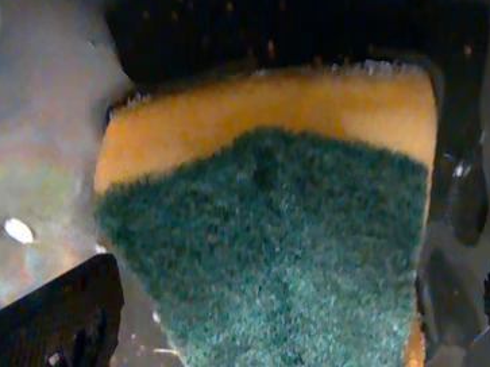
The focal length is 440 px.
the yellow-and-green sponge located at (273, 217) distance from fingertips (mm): 26
